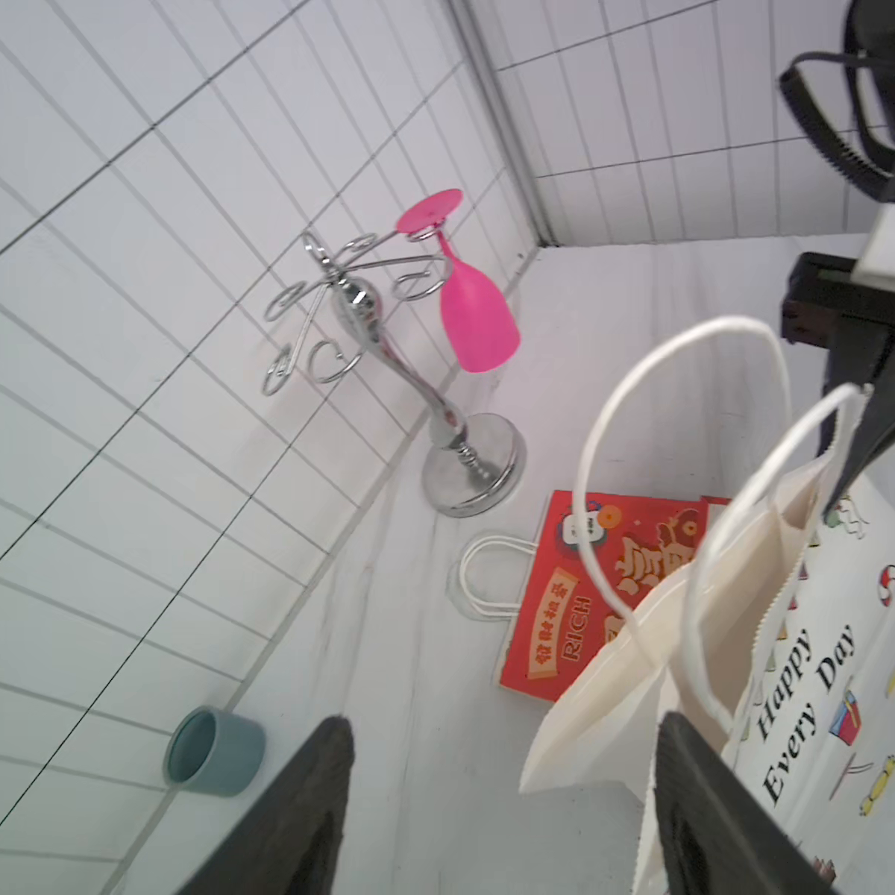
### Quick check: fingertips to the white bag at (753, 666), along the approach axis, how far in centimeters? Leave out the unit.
7.6

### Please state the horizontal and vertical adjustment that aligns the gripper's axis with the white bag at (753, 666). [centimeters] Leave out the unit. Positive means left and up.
-10.4, -6.9

